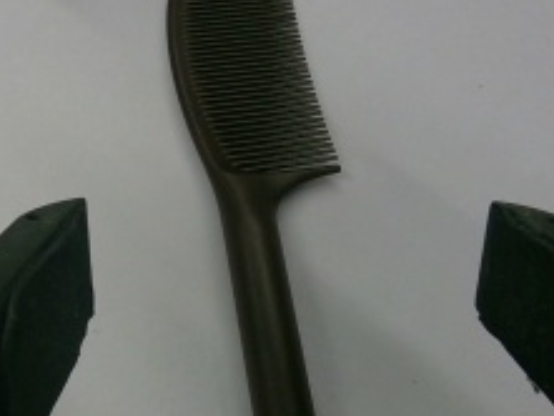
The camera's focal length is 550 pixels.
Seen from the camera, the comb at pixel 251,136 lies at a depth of 0.20 m.
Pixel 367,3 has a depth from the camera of 0.22 m.
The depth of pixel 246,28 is 0.21 m.
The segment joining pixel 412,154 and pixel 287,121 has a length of 0.05 m.
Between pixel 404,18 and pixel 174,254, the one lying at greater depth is pixel 404,18.
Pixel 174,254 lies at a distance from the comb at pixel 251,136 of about 0.05 m.
